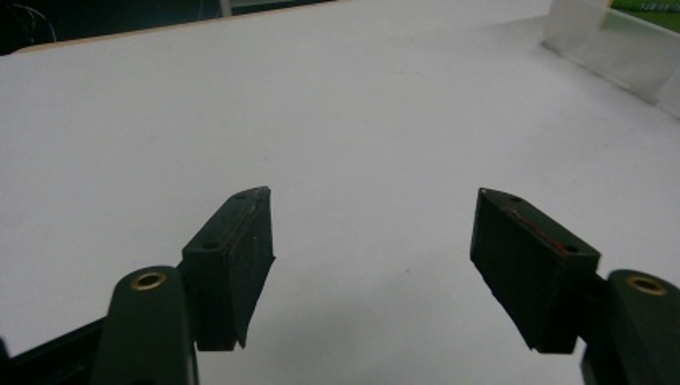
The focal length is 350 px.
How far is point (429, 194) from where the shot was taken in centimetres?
21.0

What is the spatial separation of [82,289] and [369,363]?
0.450 feet

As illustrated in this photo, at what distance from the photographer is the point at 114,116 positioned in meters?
0.255

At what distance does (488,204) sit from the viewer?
3.75 inches

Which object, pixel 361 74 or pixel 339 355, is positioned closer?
pixel 339 355

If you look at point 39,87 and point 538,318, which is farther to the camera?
point 39,87

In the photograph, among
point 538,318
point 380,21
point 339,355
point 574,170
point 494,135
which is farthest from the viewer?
point 380,21

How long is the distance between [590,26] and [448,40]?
123 mm

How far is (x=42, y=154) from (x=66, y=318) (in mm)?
130

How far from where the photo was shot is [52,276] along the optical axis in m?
0.166

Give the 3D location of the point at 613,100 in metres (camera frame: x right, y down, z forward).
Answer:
(0.229, -0.078, 0.289)

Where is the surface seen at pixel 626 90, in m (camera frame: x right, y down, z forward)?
(0.248, -0.089, 0.300)

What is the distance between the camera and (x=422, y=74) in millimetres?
309

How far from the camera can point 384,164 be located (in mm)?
227

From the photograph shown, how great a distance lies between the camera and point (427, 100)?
0.917 ft

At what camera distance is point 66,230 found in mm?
185

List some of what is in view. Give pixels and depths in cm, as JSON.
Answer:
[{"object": "tub", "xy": [618, 48], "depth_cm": 29.4}]

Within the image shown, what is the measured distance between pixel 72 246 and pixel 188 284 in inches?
6.01
